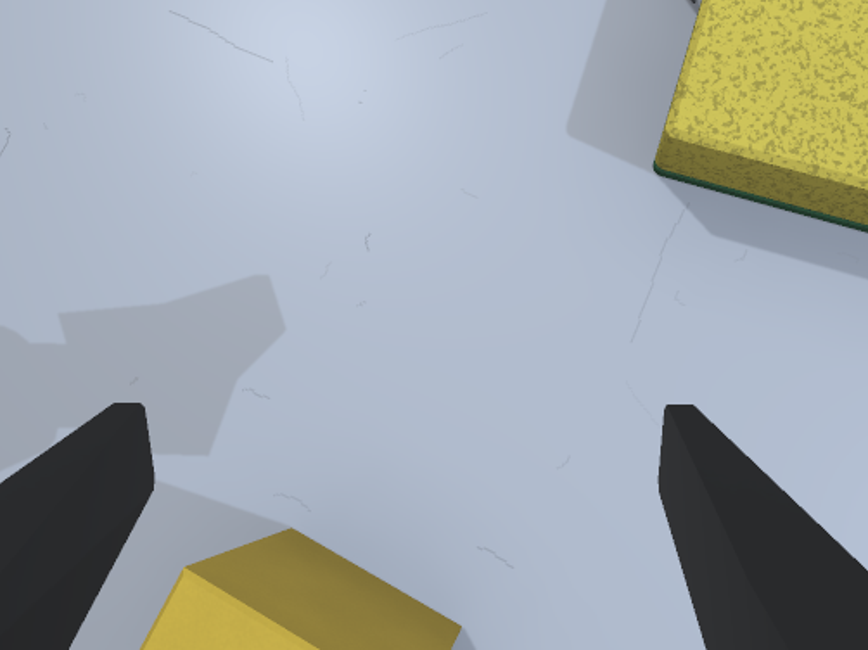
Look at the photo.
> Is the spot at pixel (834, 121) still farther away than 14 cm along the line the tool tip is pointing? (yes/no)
No
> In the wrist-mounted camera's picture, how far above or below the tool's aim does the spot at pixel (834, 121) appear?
2.4 cm up
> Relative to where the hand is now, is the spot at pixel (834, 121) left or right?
Right
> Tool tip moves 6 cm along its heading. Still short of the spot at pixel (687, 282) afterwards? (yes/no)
Yes
